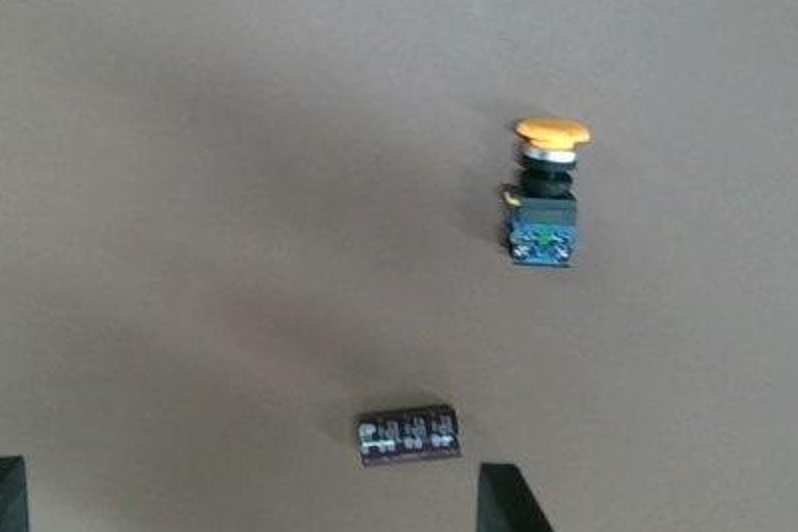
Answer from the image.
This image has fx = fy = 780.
### Is the orange-yellow-capped button right of the gripper or left of it?
right

### The orange-yellow-capped button: how far in front of the fingers, along the direction the hand points (centimeters)?
26.4

